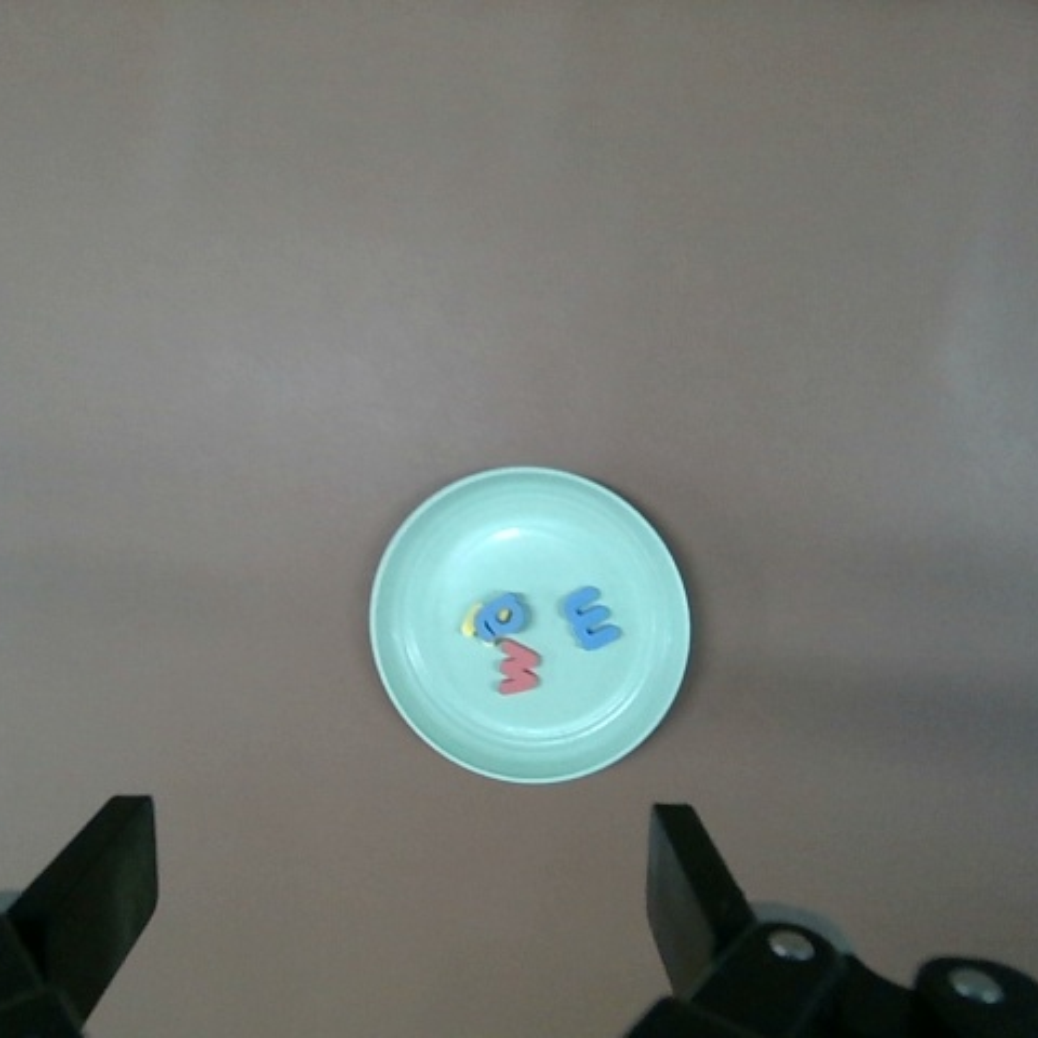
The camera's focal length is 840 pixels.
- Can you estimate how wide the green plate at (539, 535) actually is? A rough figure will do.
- 20 centimeters or so.
